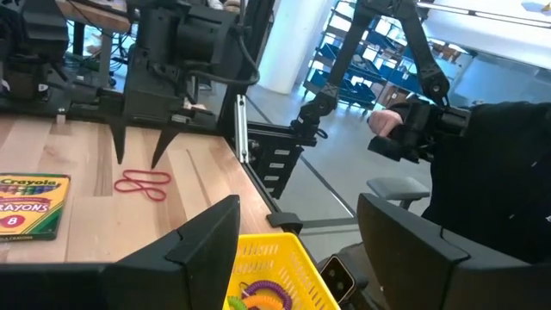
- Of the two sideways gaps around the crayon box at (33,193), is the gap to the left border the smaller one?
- Yes.
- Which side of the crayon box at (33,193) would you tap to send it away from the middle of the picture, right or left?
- Right.
